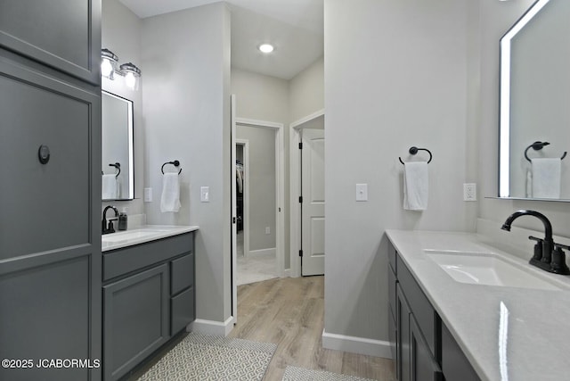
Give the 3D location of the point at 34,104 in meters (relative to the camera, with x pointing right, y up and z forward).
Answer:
(-0.98, 0.33, 1.05)

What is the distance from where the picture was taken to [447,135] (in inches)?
72.6

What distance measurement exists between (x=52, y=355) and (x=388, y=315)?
1834 millimetres

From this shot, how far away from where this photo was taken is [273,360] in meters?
1.88

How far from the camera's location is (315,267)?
12.2 feet

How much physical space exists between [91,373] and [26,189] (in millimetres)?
926

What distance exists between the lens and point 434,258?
1277 mm

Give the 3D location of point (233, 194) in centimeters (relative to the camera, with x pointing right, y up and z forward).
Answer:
(-45, -3, 238)

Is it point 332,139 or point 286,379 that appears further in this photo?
point 332,139

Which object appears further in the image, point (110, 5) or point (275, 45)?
point (275, 45)

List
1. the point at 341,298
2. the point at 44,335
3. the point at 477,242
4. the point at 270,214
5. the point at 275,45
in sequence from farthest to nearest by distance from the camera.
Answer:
the point at 270,214
the point at 275,45
the point at 341,298
the point at 477,242
the point at 44,335

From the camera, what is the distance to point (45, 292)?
3.56 ft

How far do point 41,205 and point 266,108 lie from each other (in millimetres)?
2863

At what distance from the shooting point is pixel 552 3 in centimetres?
112

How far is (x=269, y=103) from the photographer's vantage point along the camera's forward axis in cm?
361

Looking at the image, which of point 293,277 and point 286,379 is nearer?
point 286,379

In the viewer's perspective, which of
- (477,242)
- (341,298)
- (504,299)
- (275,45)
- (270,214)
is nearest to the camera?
(504,299)

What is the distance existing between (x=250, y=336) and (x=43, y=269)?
5.17 feet

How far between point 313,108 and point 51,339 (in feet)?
9.87

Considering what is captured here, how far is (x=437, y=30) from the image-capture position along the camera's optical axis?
187 centimetres

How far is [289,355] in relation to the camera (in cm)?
193

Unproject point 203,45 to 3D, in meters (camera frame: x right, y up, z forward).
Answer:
(-0.70, 1.23, 2.29)

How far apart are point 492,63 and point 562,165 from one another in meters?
0.82
